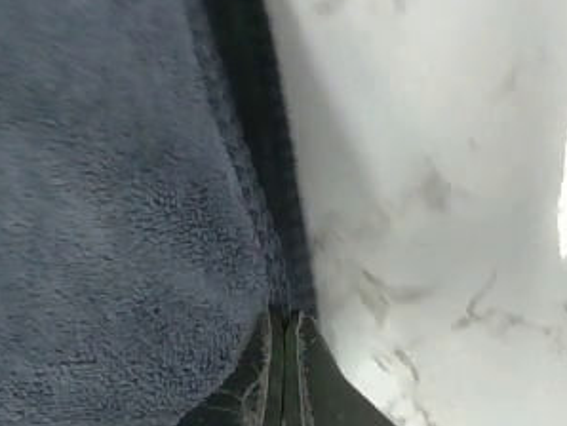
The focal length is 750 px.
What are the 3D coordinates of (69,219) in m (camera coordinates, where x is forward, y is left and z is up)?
(0.182, 0.052, -0.002)

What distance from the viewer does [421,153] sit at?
16.4 cm

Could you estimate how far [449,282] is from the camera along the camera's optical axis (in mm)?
168

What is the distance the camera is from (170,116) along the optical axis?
0.557 feet

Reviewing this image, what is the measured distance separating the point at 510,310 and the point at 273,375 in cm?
7.6

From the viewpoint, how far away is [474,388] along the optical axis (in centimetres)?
17.2

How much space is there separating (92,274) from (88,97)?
4.3cm

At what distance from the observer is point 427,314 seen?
0.563 ft

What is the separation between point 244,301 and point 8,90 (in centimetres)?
7.6

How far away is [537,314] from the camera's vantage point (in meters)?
0.165

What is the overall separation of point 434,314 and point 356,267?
2.1 centimetres

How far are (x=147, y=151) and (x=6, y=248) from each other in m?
0.047

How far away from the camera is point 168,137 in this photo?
0.171 metres

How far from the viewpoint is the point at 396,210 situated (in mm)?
168

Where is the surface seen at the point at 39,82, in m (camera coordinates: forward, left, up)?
(0.178, 0.058, 0.031)

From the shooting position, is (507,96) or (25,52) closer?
(507,96)

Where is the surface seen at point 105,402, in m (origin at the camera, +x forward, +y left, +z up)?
(0.189, 0.045, -0.048)

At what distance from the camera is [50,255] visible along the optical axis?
185 mm

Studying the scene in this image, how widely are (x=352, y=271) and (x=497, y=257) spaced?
3.3 centimetres
